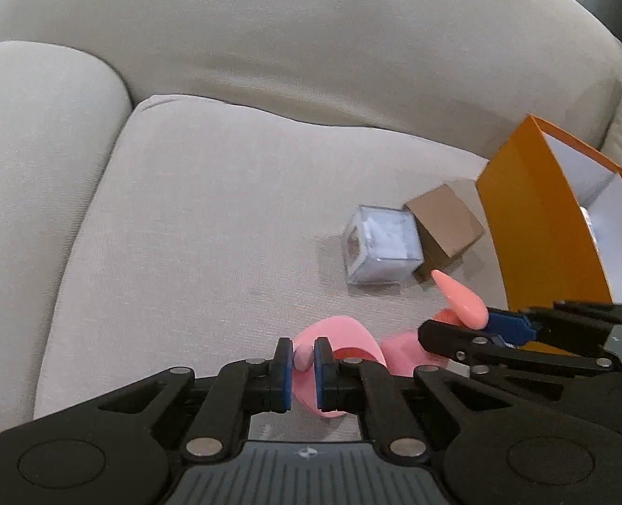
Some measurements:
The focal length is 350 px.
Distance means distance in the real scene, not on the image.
Question: How distant is the spot at 278,117 from the spot at 270,2?
Answer: about 13.7 centimetres

Question: Estimate the distance that separates the spot at 130,297 and the spot at 198,39.
Answer: about 28.9 centimetres

Question: What distance separates the spot at 130,297 from the camera?
Answer: about 24.1 centimetres

Question: Pick the nearer of the spot at 525,158 and the spot at 442,440.
Answer: the spot at 442,440

Question: distance camera the spot at 278,117
Answer: about 36.9 centimetres

Question: How far into the scene is the spot at 270,2, counting from the camera?
Answer: about 29.4 centimetres

Question: depth from camera for the spot at 127,213
Answer: about 27.4 centimetres

